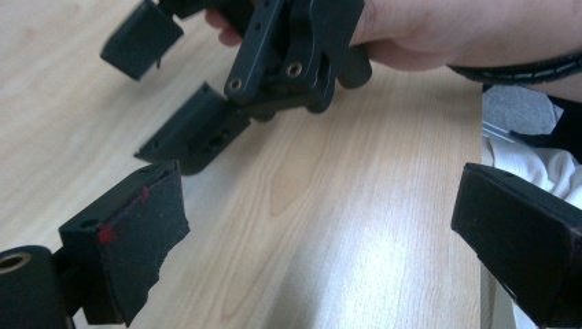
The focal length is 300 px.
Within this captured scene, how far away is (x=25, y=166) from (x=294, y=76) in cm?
16.5

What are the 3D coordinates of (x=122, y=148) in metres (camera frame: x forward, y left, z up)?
(0.181, 0.103, 0.010)

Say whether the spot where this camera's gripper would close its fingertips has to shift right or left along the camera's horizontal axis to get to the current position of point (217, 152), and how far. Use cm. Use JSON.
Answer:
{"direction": "left", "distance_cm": 4.0}

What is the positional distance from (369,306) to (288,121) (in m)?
0.129

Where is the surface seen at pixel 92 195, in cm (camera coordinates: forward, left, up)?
(16.2, 10.9, -1.7)

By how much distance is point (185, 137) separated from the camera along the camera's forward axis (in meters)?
0.111

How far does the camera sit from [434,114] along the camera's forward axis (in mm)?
249

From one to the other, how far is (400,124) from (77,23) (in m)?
0.267

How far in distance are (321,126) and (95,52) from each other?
0.177 m

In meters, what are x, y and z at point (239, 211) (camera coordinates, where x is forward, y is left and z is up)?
(0.172, 0.030, -0.027)

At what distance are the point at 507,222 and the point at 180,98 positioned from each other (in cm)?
20.0

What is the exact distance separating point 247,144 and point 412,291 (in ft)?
0.434

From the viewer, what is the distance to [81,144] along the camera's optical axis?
0.177m

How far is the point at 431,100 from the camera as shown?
0.849ft

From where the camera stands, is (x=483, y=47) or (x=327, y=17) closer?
(x=327, y=17)

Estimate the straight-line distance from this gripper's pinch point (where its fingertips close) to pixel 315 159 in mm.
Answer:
89

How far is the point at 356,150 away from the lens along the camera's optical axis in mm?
213

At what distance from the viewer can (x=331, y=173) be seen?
19.8 centimetres

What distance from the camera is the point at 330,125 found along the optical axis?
0.221 metres

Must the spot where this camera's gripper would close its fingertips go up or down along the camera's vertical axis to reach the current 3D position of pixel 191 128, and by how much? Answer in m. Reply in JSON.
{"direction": "up", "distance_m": 0.021}

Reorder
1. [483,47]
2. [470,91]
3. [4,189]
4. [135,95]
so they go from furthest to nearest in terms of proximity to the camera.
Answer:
[470,91] → [135,95] → [483,47] → [4,189]

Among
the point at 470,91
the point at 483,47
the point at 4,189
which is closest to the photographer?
the point at 4,189

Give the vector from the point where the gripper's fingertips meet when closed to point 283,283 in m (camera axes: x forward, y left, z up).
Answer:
(0.041, 0.014, -0.054)

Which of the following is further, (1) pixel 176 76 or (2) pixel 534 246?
(1) pixel 176 76

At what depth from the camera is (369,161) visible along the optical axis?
0.687 feet

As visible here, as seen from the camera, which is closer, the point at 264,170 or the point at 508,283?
the point at 508,283

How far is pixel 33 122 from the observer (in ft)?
0.589
